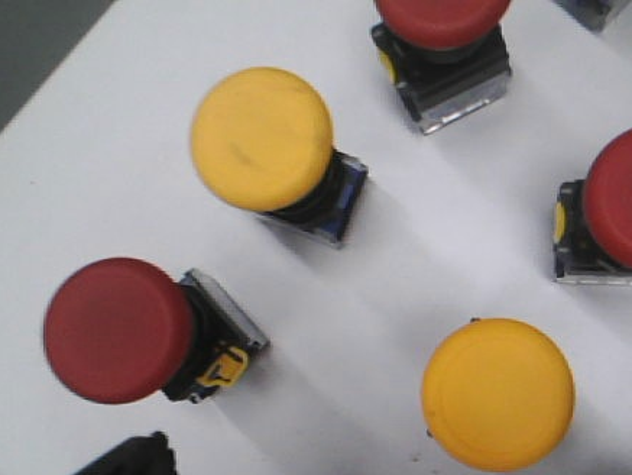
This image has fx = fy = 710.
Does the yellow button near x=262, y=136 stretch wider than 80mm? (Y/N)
N
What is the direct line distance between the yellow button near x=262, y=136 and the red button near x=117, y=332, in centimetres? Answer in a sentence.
As the crow flies, the yellow button near x=262, y=136 to the red button near x=117, y=332 is 6cm.
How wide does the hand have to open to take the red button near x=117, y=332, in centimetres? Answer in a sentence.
The red button near x=117, y=332 is roughly 4cm across.
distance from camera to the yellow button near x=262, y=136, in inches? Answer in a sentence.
From where the picture was taken, the yellow button near x=262, y=136 is about 7in away.
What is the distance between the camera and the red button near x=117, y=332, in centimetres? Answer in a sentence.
The camera sees the red button near x=117, y=332 at a depth of 18cm.
